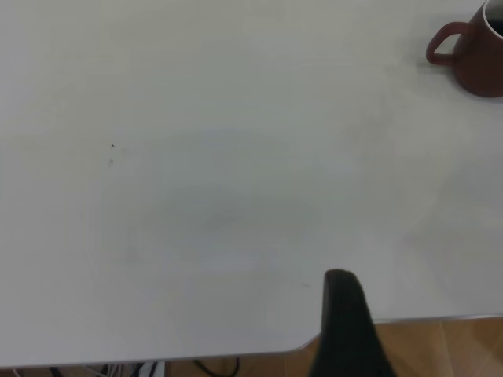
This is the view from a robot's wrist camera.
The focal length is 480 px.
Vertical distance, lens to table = 18.2 inches.
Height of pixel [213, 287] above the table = 0.0 inches.
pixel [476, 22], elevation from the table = 3.1 inches.
